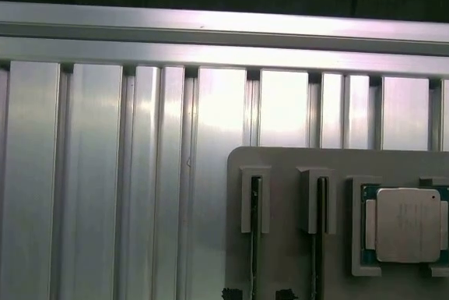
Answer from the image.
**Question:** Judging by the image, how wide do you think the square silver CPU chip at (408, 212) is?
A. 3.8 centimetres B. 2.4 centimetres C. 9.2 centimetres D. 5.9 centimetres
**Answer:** A. 3.8 centimetres

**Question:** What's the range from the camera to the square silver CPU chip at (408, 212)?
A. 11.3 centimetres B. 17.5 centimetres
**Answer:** B. 17.5 centimetres

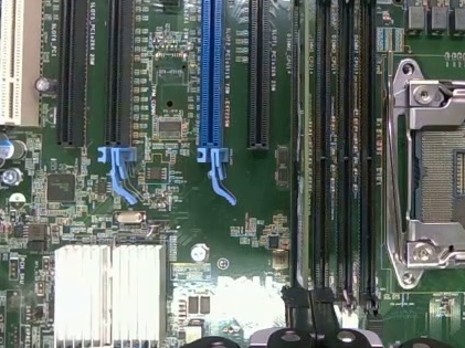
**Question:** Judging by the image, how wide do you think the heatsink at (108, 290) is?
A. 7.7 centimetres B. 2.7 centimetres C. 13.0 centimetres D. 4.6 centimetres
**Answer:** D. 4.6 centimetres

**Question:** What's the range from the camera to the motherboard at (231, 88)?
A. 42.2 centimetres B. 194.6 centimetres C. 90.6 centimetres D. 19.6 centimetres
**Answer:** D. 19.6 centimetres

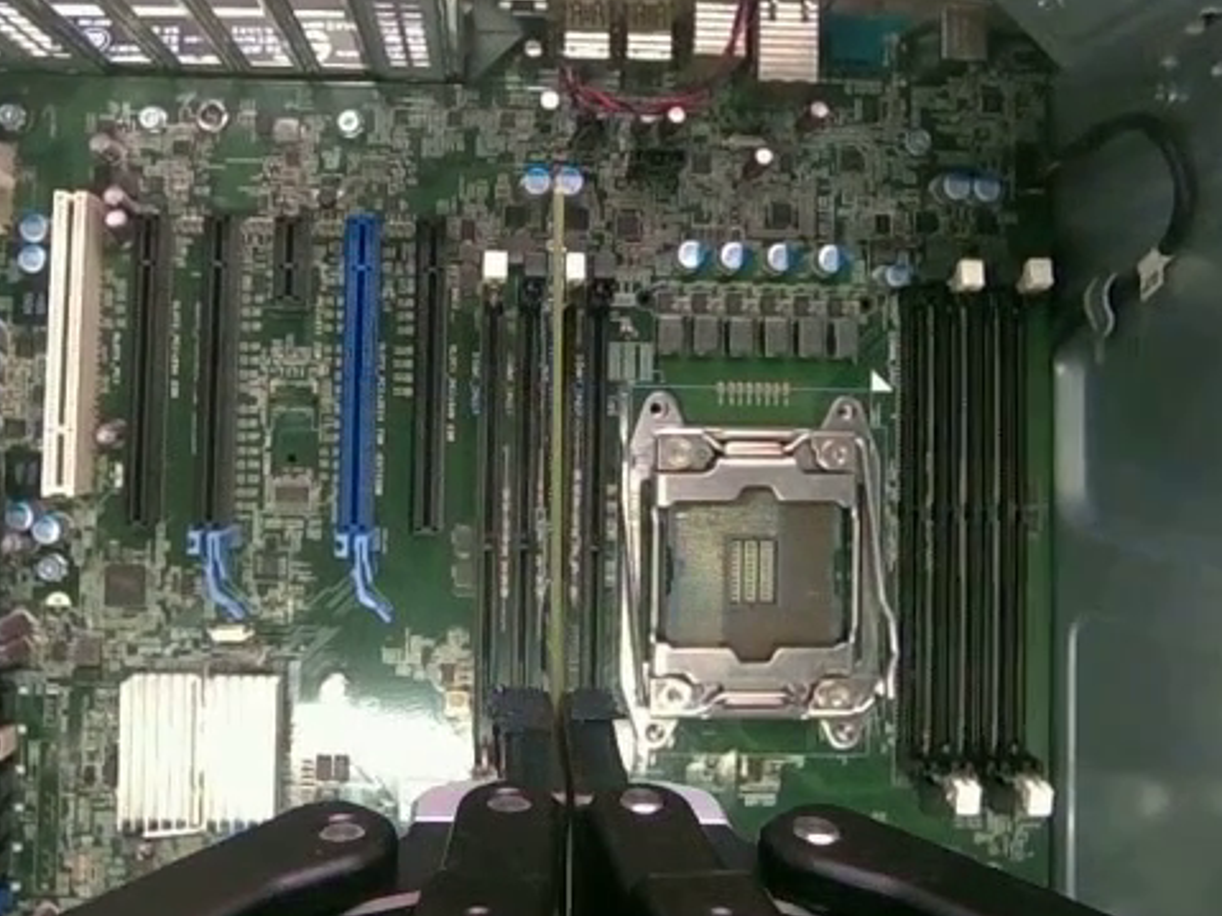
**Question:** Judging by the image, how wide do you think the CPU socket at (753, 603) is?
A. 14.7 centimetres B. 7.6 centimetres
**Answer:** B. 7.6 centimetres

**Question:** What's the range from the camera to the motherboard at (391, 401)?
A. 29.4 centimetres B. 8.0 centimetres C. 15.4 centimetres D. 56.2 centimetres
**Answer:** A. 29.4 centimetres

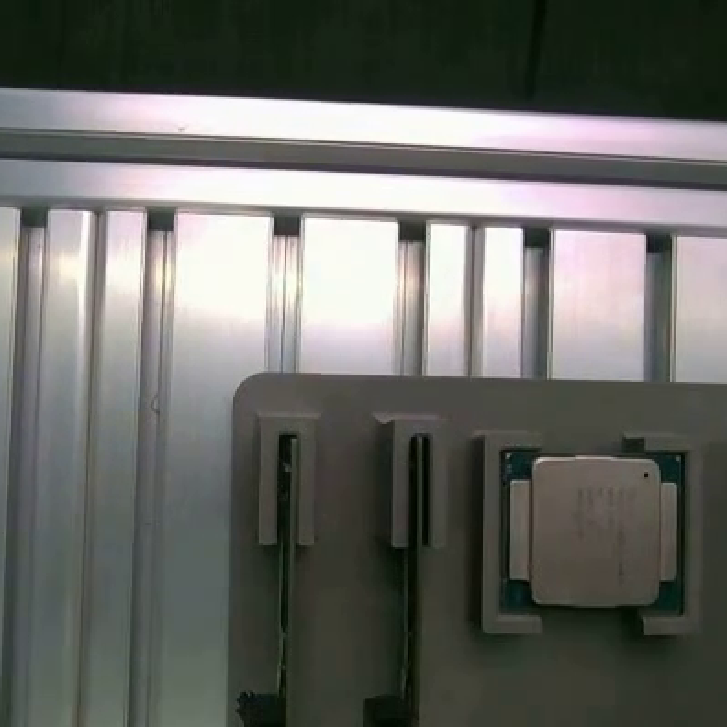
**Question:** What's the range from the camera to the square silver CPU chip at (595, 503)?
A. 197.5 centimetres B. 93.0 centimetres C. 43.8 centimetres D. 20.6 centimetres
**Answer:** D. 20.6 centimetres

